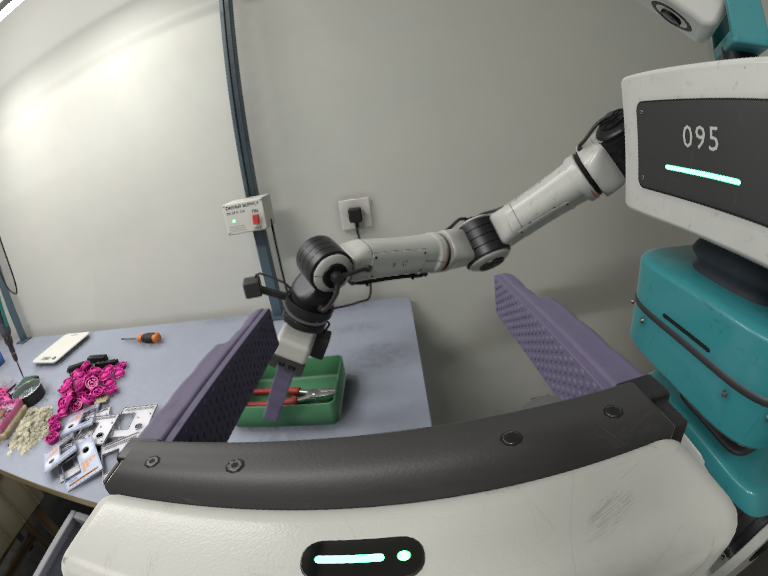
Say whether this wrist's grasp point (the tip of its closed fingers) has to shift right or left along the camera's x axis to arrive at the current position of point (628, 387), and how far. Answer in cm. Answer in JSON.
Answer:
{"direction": "right", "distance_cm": 5.8}

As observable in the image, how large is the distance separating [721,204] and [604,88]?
89.9cm

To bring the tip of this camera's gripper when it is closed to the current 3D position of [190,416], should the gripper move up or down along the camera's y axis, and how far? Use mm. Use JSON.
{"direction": "down", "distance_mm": 30}

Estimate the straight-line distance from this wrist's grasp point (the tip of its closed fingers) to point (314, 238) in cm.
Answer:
29.4

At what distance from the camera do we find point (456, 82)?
0.860 meters

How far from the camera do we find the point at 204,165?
0.933m

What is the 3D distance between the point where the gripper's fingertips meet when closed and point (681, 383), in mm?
341

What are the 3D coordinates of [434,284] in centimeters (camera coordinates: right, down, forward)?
(14.8, -1.0, 107.5)

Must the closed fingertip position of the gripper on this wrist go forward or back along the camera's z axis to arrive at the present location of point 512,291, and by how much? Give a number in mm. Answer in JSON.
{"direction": "back", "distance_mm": 35}

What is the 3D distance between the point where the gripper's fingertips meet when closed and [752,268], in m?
0.350

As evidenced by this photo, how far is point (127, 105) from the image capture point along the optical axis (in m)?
0.846

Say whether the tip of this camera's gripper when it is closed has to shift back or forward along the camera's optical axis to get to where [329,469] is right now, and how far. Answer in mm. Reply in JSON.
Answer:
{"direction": "back", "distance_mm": 141}

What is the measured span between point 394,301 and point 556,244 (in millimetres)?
520

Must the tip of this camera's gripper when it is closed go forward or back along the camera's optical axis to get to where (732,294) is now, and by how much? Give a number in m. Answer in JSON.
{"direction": "forward", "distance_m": 0.040}

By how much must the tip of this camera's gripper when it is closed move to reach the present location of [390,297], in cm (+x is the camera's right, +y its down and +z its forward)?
(2.0, 1.5, 88.1)

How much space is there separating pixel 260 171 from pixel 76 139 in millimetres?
723

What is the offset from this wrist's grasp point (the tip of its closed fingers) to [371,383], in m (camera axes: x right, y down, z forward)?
(-0.024, 0.170, 0.484)

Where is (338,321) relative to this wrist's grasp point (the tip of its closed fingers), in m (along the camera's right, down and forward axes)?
(-0.119, 0.075, 0.752)

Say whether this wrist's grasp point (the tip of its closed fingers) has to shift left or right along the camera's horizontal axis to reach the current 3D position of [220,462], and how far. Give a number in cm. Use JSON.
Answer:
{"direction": "left", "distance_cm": 3.6}

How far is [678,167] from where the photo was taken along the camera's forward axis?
0.844ft
